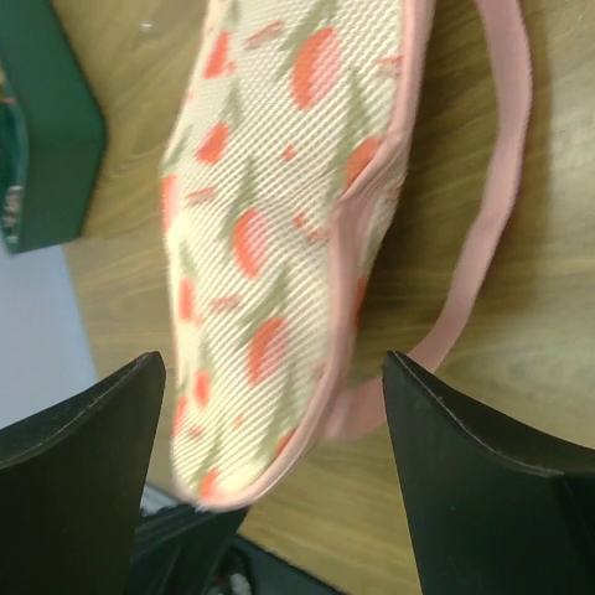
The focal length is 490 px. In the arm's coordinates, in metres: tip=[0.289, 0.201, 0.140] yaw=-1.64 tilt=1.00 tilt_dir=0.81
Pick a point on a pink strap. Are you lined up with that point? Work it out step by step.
Pink strap: pixel (357, 414)
Spot straight below the gripper: (482, 288)
Offset right in the image ≈ -0.013 m
Offset up in the image ≈ -0.045 m
Image right, in the arm's axes = (cos(yaw), sin(yaw)) = (cos(-1.64), sin(-1.64)) = (-0.069, -0.998)
Image up, in the arm's axes = (-sin(yaw), cos(yaw)) = (0.998, -0.069)
Move = offset right * image right + offset up * image up = -0.013 * (-0.069, -0.998) + (-0.045) * (0.998, -0.069) = (-0.044, 0.016) m
Target = tip + move = (0.289, 0.201) + (-0.044, 0.016) = (0.245, 0.217) m
Distance to move = sqrt((-0.044)^2 + 0.016^2) = 0.047 m
Lined up (within 0.02 m)? 0.047 >= 0.02, so no
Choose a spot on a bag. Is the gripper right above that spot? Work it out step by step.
Bag: pixel (283, 167)
Spot straight below the gripper: (482, 288)
Offset right in the image ≈ -0.048 m
Offset up in the image ≈ 0.056 m
Image right, in the arm's axes = (cos(yaw), sin(yaw)) = (cos(-1.64), sin(-1.64)) = (-0.069, -0.998)
Image up, in the arm's axes = (-sin(yaw), cos(yaw)) = (0.998, -0.069)
Move = offset right * image right + offset up * image up = -0.048 * (-0.069, -0.998) + 0.056 * (0.998, -0.069) = (0.059, 0.044) m
Target = tip + move = (0.289, 0.201) + (0.059, 0.044) = (0.348, 0.245) m
Distance to move = sqrt(0.059^2 + 0.044^2) = 0.074 m
Lined up (within 0.02 m)? 0.074 >= 0.02, so no
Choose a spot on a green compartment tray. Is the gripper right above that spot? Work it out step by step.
Green compartment tray: pixel (27, 110)
Spot straight below the gripper: (482, 288)
Offset right in the image ≈ -0.398 m
Offset up in the image ≈ 0.098 m
Image right, in the arm's axes = (cos(yaw), sin(yaw)) = (cos(-1.64), sin(-1.64)) = (-0.069, -0.998)
Image up, in the arm's axes = (-sin(yaw), cos(yaw)) = (0.998, -0.069)
Move = offset right * image right + offset up * image up = -0.398 * (-0.069, -0.998) + 0.098 * (0.998, -0.069) = (0.125, 0.390) m
Target = tip + move = (0.289, 0.201) + (0.125, 0.390) = (0.414, 0.591) m
Distance to move = sqrt(0.125^2 + 0.390^2) = 0.410 m
Lined up (within 0.02 m)? 0.410 >= 0.02, so no
